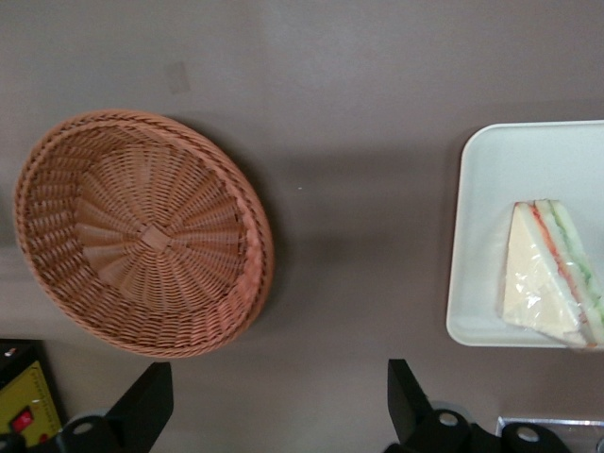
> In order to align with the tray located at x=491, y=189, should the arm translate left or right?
right
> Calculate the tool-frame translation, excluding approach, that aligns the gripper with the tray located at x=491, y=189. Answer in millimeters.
right 214 millimeters; up 59 millimeters
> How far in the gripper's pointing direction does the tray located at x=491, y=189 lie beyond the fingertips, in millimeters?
241 millimeters
